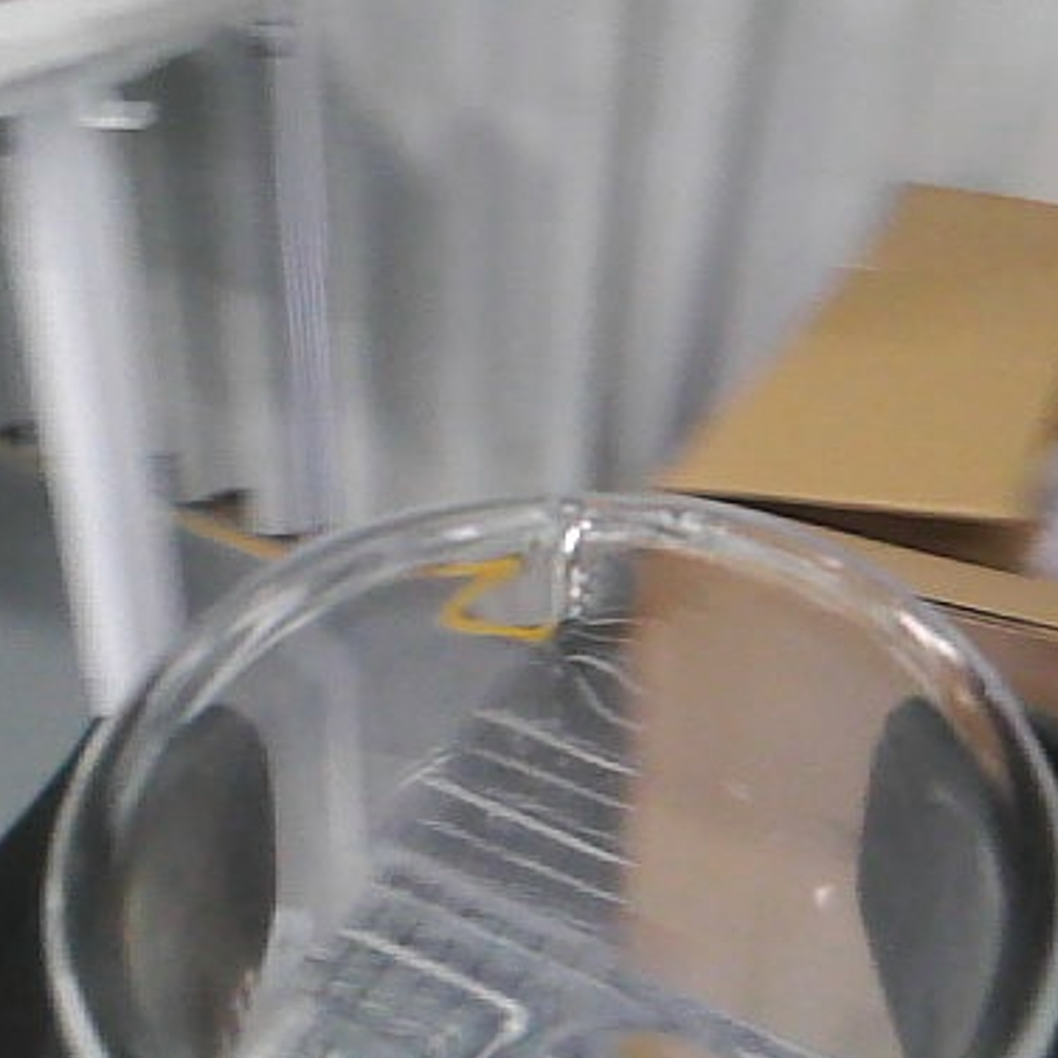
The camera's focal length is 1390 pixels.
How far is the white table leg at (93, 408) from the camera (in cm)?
118.0
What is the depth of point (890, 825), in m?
0.111
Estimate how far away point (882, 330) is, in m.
1.061
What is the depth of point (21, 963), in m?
0.081
